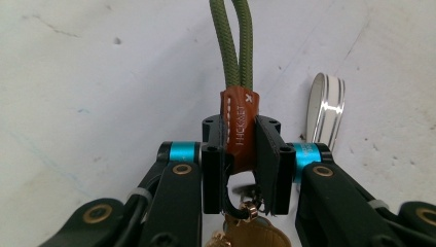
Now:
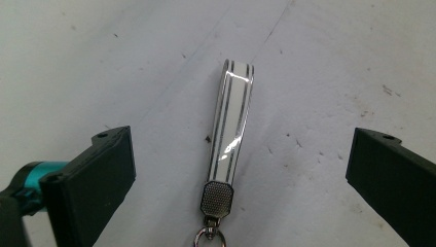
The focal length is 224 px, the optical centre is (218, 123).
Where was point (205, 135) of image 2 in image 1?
[299, 133]
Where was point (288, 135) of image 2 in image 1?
[366, 139]
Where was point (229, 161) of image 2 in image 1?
hidden
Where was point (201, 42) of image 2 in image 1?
[292, 57]
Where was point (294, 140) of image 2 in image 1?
[371, 144]
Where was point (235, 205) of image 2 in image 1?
hidden
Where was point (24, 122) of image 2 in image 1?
[164, 112]
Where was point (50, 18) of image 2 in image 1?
[178, 32]
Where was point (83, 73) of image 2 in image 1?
[204, 77]
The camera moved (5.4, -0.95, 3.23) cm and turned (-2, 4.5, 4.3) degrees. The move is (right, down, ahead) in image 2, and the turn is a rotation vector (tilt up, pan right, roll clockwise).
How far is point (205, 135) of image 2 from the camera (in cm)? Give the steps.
Match in image 1: (299, 133)
Lens distortion: small
Without the rotation = (299, 133) rotated by (2, -4.5, -4.3) degrees = (280, 120)
Shift in x = 280 - 205 = 75 px
Pixels from centre = 280 - 218 = 62 px
Depth = (focal length * move right - pixels from centre * move ahead) / shift = (224 * 5.4 - 62 * 3.23) / 75 = (1209.6 - 200.26) / 75 = 1009.34 / 75 = 13.5 cm
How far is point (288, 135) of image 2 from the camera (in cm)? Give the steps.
Match in image 1: (366, 139)
Lens distortion: small
Without the rotation = (366, 139) rotated by (2, -4.5, -4.3) degrees = (342, 121)
Shift in x = 342 - 288 = 54 px
Pixels from centre = 342 - 218 = 124 px
Depth = (focal length * move right - pixels from centre * move ahead) / shift = (224 * 5.4 - 124 * 3.23) / 54 = (1209.6 - 400.52) / 54 = 809.08 / 54 = 15.0 cm
